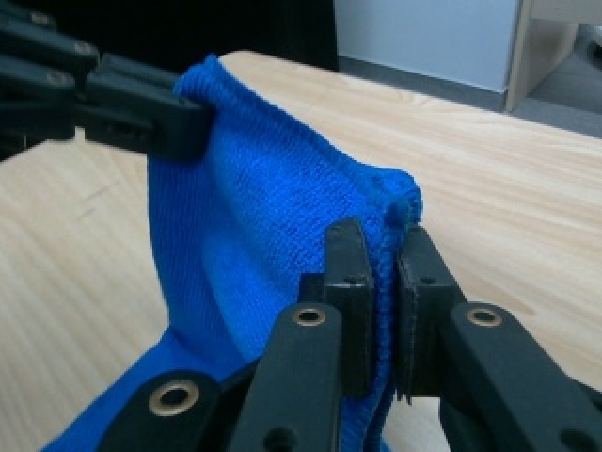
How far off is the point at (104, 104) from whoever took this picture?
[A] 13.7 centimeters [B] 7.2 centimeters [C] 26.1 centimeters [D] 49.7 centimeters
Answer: A
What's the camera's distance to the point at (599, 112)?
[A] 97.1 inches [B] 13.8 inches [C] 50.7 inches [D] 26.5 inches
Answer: C
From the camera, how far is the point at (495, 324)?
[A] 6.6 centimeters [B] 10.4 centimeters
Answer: A
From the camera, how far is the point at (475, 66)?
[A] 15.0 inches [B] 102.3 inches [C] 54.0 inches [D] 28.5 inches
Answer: C
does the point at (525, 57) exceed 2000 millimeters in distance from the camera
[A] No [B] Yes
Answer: A
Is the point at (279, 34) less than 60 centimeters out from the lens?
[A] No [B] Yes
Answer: A
